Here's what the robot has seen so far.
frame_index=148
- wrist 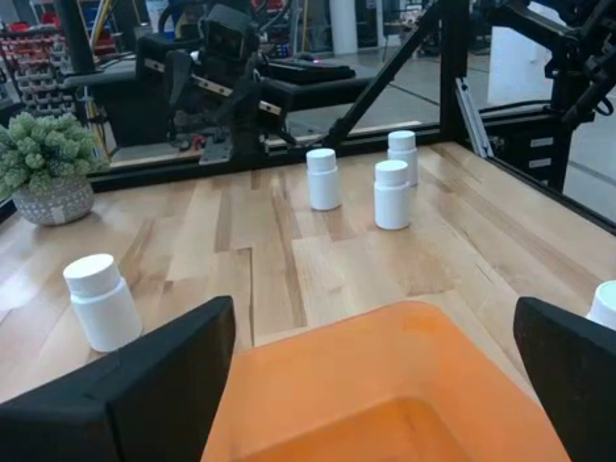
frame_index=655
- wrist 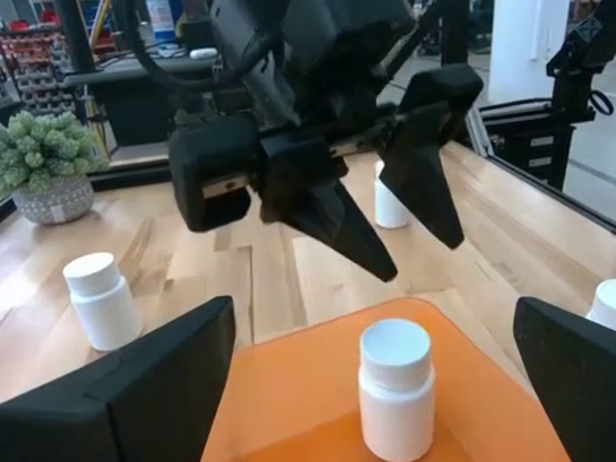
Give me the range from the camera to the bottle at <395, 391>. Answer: 21.7 centimeters.
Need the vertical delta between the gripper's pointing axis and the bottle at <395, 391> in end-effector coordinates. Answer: 9.1 centimeters down.
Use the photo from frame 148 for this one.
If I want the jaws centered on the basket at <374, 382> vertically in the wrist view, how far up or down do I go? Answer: 12.8 centimeters down.
